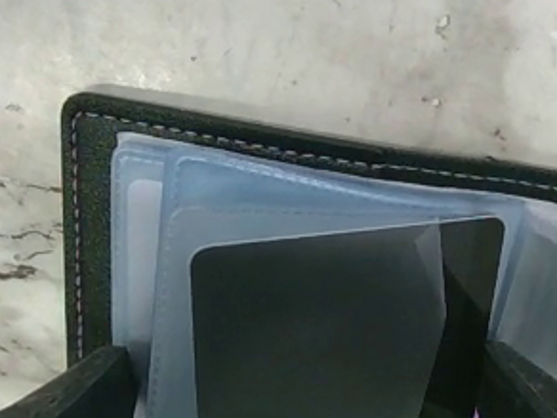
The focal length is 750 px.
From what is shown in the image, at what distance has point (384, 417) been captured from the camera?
139mm

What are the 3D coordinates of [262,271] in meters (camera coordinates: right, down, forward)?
(-0.003, 0.011, 0.128)

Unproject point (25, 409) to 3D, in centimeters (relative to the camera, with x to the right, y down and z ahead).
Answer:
(-3.7, 2.9, 11.0)

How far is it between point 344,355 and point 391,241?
0.023 metres

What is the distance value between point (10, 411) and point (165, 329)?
1.22 inches

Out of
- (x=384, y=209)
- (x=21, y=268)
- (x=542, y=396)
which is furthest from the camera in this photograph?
(x=21, y=268)

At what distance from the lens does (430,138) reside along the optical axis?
135 mm

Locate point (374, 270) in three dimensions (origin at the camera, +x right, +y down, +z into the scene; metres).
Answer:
(0.017, 0.011, 0.129)

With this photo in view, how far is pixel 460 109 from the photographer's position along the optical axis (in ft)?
0.435

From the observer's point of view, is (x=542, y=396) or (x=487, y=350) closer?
(x=542, y=396)

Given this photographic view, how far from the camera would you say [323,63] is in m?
0.133

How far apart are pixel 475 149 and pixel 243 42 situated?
0.149ft

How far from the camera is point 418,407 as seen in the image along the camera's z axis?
0.458 feet

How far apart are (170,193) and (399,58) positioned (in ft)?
0.150

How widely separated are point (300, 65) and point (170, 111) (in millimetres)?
25

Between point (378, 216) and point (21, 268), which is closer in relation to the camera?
point (378, 216)

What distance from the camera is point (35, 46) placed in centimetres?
14.0

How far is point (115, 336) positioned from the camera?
0.150 m

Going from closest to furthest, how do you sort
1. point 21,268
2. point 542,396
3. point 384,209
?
point 542,396 < point 384,209 < point 21,268

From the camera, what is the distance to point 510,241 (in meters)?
0.132

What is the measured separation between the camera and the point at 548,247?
13.1 cm

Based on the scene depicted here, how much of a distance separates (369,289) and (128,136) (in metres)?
0.051

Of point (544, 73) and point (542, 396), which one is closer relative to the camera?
point (542, 396)
